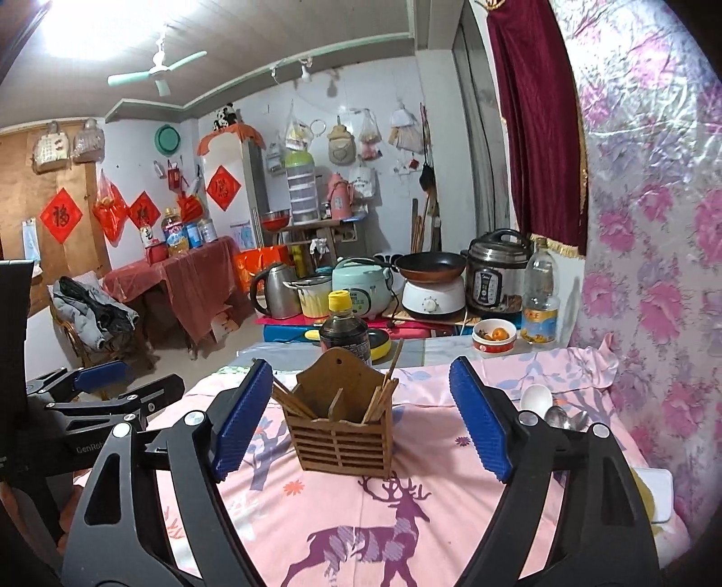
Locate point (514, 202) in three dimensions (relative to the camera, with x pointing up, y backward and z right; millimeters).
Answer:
(331, -922, 592)

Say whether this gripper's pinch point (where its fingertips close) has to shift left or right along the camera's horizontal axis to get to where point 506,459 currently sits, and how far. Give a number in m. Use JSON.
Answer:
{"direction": "right", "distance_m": 0.047}

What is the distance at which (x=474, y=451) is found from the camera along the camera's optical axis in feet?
1.197

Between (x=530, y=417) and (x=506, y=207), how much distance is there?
7.664 feet

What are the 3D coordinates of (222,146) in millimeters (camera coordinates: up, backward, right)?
(1332, -2120, -1299)

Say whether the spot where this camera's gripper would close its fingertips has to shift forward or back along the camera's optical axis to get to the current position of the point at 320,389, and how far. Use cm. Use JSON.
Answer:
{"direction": "forward", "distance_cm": 27.0}

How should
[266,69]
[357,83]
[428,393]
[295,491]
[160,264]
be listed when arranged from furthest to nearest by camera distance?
[357,83] → [266,69] → [160,264] → [428,393] → [295,491]

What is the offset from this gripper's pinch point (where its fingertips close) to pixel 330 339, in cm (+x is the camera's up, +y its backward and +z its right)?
(-3.6, -26.3, -4.5)

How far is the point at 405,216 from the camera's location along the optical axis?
7.890 ft

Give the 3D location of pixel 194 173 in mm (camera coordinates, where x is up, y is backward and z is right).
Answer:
(1318, -2564, -1907)

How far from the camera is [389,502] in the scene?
30.1 cm

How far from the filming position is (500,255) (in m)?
0.830

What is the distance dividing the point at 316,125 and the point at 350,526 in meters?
2.717

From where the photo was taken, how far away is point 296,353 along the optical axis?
0.844 m

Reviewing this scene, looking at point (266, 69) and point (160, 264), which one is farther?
point (266, 69)

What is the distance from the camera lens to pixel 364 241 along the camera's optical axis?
2.469 meters

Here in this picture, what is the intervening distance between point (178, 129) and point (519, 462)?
361.4cm

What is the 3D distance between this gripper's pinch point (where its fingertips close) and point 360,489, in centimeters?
32.9

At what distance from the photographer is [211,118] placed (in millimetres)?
2368

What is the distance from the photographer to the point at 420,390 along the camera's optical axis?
551 millimetres

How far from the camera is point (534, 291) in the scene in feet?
2.099

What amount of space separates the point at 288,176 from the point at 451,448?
2209 mm

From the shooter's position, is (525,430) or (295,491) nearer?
(525,430)

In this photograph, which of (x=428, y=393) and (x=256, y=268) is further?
(x=256, y=268)

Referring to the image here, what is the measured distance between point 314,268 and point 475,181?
1.509 m

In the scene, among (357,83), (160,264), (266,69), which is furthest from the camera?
(357,83)

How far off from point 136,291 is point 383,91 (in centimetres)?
253.1
